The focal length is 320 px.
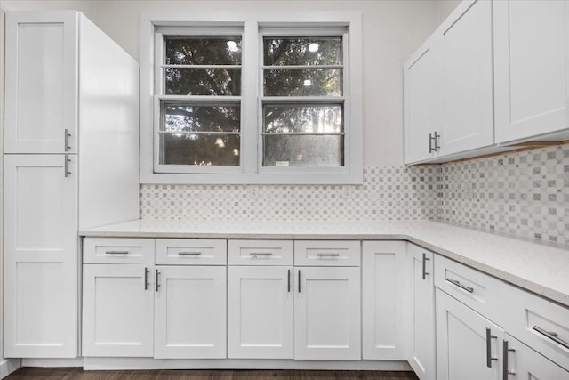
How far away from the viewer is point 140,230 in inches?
75.6

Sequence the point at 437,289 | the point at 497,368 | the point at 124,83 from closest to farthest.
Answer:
the point at 497,368
the point at 437,289
the point at 124,83

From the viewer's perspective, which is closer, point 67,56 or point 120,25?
point 67,56

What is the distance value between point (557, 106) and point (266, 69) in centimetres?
209

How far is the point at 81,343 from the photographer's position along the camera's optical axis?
1904mm

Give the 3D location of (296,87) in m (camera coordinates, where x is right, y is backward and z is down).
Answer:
(0.10, -2.70, -0.87)

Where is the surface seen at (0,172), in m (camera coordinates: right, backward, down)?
(-1.63, -1.82, -0.10)

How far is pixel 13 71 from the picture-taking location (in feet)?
6.06

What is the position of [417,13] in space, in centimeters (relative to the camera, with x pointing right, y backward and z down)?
(110, -263, -146)

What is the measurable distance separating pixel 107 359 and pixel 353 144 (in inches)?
89.3

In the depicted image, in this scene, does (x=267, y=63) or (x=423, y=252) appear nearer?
(x=423, y=252)

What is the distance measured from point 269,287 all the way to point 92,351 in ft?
3.74

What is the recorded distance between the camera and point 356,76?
8.53 ft

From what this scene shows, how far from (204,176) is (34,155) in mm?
1107

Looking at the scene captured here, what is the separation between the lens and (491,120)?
4.83 feet

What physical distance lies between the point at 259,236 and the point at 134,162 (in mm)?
1342

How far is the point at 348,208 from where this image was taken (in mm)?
2625

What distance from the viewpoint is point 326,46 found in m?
2.72

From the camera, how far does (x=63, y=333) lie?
1.87m

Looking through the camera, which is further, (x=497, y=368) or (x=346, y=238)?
(x=346, y=238)

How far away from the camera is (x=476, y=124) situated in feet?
5.22

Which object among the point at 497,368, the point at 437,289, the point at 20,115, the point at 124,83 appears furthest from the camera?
the point at 124,83

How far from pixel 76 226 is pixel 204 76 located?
1566 mm
